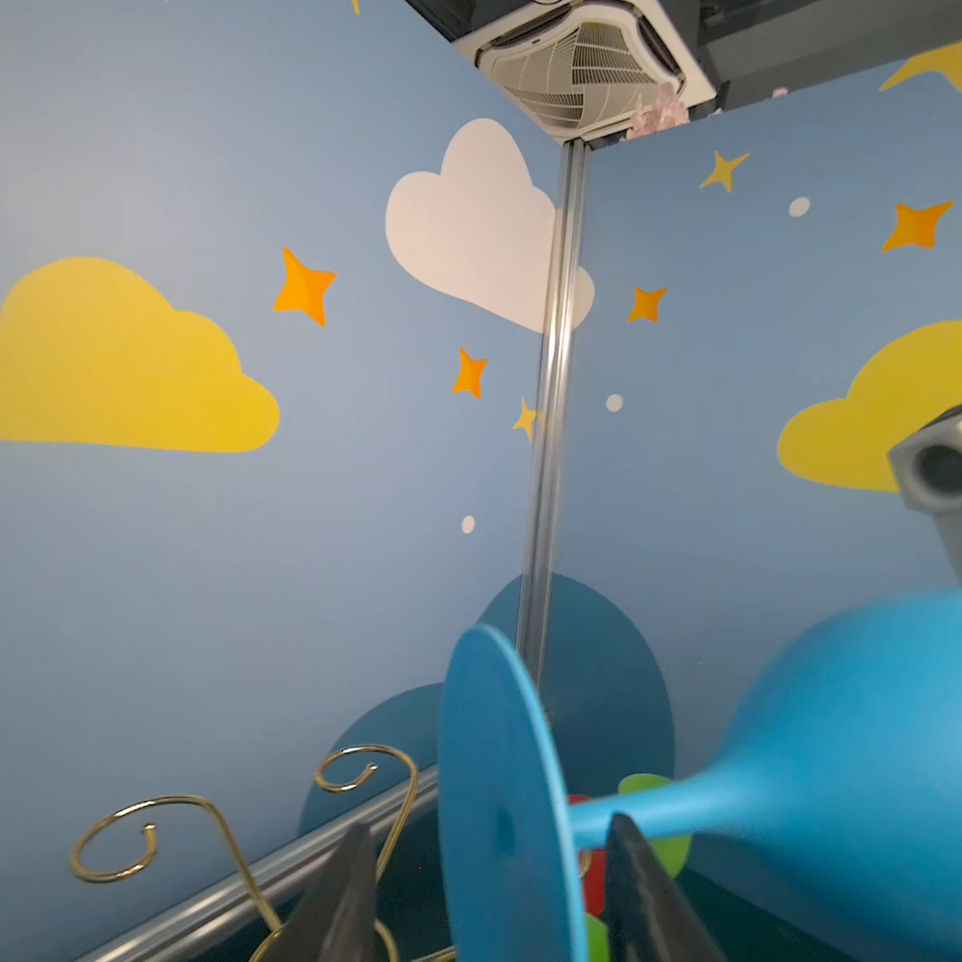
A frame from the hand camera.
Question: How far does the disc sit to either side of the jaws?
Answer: Right: 6 millimetres.

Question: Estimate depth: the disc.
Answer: 99 millimetres.

